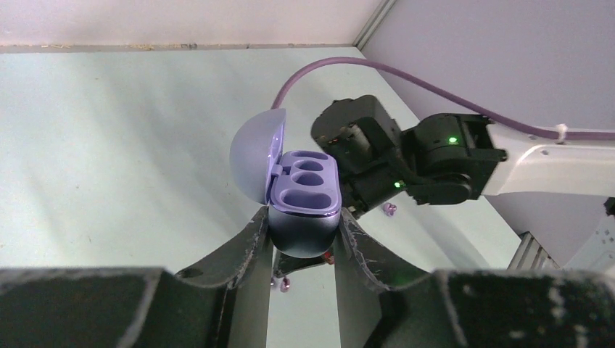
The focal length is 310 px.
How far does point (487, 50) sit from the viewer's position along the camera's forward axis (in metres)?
0.767

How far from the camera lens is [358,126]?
286mm

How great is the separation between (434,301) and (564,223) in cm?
96.5

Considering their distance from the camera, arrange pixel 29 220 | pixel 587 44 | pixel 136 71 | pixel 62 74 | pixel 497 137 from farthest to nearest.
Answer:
pixel 587 44 → pixel 136 71 → pixel 62 74 → pixel 29 220 → pixel 497 137

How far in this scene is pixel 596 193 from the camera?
0.297 m

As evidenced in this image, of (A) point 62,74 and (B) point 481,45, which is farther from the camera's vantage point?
(B) point 481,45

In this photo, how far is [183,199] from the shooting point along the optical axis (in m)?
0.417

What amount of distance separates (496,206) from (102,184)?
0.912 metres

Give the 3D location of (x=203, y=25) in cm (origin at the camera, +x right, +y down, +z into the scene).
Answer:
(-20.3, -28.3, 59.2)

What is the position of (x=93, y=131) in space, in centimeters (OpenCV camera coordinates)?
(-28.5, -5.6, 40.9)

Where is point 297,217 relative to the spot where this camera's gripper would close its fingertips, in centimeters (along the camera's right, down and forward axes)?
(-0.3, -0.4, -3.7)

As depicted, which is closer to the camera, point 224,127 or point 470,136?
point 470,136

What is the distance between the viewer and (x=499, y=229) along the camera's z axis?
76.7cm

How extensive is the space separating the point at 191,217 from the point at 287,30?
53.3 centimetres

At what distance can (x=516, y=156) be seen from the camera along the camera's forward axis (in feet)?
0.935

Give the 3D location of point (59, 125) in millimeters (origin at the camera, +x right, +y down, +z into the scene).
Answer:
(-317, -62, 392)

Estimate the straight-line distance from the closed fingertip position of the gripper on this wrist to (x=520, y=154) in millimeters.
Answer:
241

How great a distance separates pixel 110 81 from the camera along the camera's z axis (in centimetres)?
46.4

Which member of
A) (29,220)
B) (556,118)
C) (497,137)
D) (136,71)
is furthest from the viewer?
(556,118)

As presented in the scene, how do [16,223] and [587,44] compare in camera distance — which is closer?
[16,223]

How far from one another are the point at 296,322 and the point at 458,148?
26.5 cm

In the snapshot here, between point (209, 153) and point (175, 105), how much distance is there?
10.1 centimetres

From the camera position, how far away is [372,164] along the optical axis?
12.58 inches

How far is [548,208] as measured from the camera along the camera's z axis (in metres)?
0.777

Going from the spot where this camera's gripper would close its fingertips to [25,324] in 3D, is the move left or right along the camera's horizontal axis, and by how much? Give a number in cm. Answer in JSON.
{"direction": "left", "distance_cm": 2.6}

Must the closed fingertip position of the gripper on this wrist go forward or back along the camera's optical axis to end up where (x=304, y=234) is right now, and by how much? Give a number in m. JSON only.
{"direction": "back", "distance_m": 0.040}

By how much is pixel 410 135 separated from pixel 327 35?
637 millimetres
